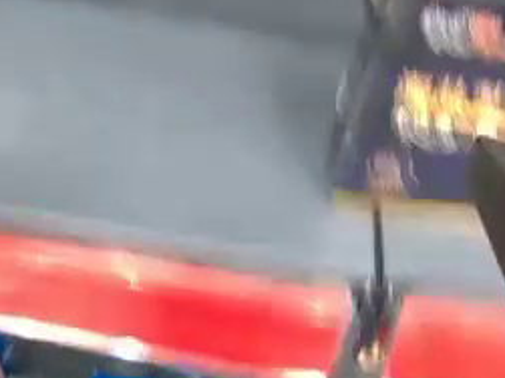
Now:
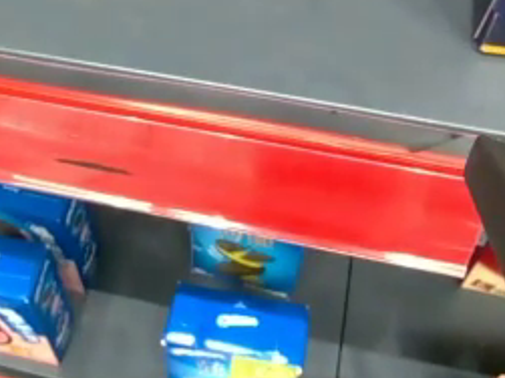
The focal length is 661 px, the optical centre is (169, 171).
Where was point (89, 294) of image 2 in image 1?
out of view
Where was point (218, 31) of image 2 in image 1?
[120, 179]
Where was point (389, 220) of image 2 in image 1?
[262, 339]
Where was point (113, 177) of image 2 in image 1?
[30, 306]
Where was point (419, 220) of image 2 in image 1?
[286, 339]
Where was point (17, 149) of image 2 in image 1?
out of view
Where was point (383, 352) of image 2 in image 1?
out of view
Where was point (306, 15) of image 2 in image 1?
[194, 164]
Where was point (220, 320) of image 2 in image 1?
out of view
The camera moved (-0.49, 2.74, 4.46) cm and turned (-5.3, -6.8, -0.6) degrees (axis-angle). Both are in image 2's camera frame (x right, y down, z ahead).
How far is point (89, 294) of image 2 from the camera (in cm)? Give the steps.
Match in image 1: out of view, so can't triangulate
Depth by eye: about 63.4 cm
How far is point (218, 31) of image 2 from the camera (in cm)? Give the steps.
Match in image 1: (120, 179)
Lens distortion: small
With the camera's turn undone = (120, 179) rotated by (5.3, 6.8, 0.6) degrees = (199, 118)
Disparity in y = 118 - 31 = 87 px
Pixels from centre = 118 - 171 = -53 px
Depth = (focal length * move down - pixels from centre * move ahead) / disparity = (661 * 2.74 - (-53) * 4.46) / 87 = (1811.14 - (-236.38)) / 87 = 2047.52 / 87 = 23.5 cm
